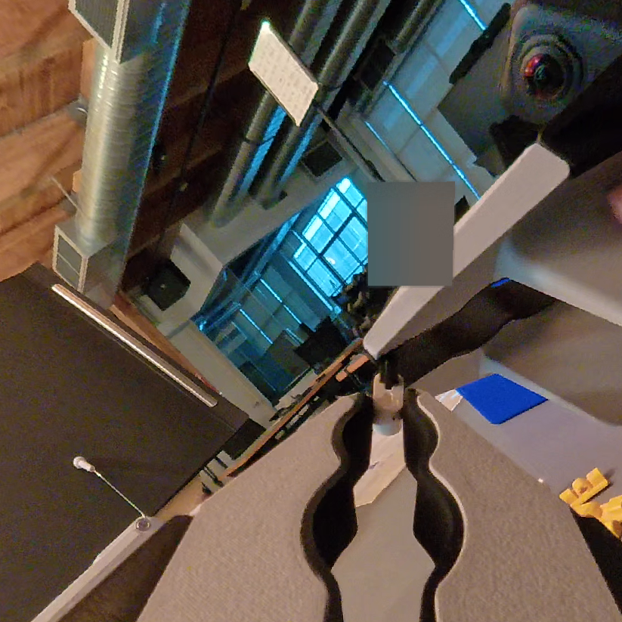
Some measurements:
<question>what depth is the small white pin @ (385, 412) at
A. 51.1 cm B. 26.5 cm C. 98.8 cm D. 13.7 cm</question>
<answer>D</answer>
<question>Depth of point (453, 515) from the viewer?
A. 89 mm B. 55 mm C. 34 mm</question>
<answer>A</answer>
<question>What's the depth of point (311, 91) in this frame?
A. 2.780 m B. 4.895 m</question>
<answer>A</answer>
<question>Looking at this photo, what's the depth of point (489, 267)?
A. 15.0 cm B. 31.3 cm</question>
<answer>A</answer>
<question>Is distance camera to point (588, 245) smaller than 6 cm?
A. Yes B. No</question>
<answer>B</answer>
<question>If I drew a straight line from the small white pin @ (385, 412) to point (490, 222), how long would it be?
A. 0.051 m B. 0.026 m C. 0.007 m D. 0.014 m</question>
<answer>A</answer>
